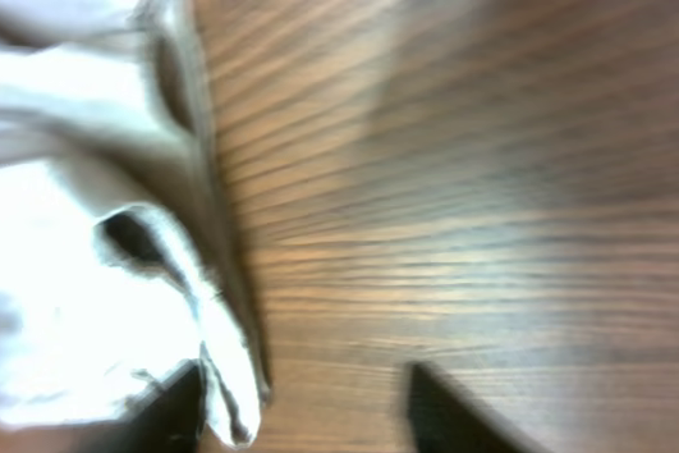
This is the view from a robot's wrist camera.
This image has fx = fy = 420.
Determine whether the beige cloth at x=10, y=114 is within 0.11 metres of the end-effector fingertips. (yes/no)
No
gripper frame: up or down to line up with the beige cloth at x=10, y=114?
Up
